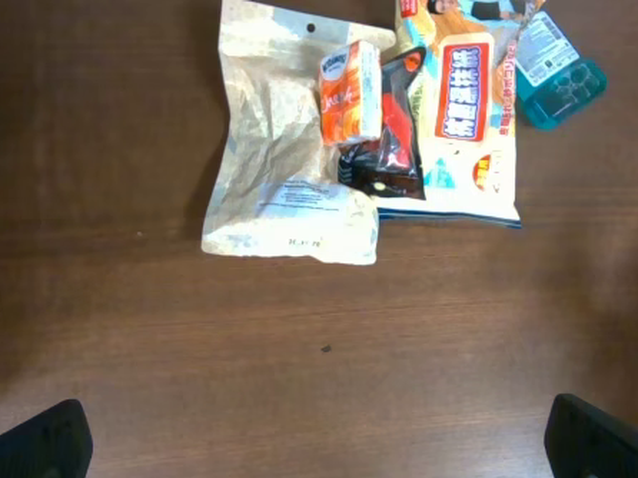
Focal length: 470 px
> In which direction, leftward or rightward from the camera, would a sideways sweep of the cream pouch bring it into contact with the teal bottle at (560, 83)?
rightward
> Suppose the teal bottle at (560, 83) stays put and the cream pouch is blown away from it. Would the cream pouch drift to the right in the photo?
no
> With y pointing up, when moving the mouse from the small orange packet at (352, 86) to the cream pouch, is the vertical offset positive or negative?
negative
